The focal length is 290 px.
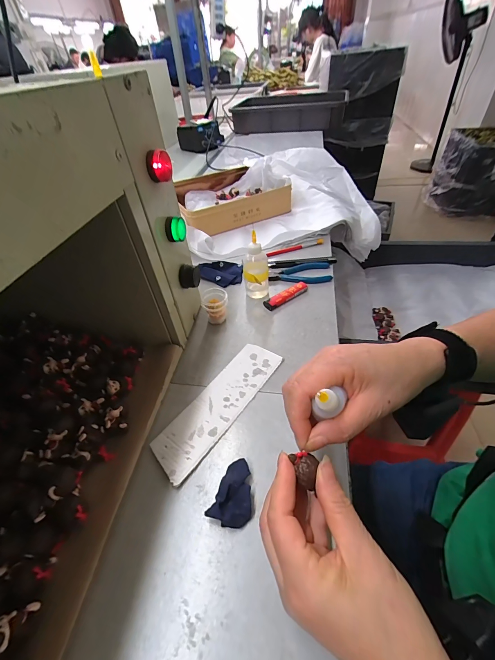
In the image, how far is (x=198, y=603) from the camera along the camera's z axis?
0.211 metres

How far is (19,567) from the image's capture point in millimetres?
212

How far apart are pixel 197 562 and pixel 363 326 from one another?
1.805 feet

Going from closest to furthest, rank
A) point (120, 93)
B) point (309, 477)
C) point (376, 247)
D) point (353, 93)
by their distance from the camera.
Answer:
point (309, 477), point (120, 93), point (376, 247), point (353, 93)

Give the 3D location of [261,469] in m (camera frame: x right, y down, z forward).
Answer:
(0.013, 0.135, 0.278)

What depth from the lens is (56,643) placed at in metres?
0.194

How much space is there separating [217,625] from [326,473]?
0.130 m

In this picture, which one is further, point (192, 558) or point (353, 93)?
point (353, 93)

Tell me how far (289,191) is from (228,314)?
390 millimetres

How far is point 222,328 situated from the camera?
421mm

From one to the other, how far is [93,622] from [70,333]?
0.282 metres

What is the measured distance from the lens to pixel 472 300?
700 millimetres

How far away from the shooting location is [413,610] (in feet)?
0.528

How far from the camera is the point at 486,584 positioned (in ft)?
0.778

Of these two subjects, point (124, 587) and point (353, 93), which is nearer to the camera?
point (124, 587)

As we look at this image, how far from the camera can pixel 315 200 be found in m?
0.676

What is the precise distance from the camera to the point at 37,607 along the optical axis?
19.5 centimetres

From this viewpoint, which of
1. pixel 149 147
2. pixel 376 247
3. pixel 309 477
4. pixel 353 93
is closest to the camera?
pixel 309 477

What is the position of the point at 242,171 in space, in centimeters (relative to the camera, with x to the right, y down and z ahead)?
(-1.3, -44.7, 80.6)

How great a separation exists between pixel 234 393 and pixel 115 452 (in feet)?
0.446

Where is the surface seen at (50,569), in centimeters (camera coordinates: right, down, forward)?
(-15.0, 18.3, 21.9)

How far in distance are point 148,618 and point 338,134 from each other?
2.585 metres
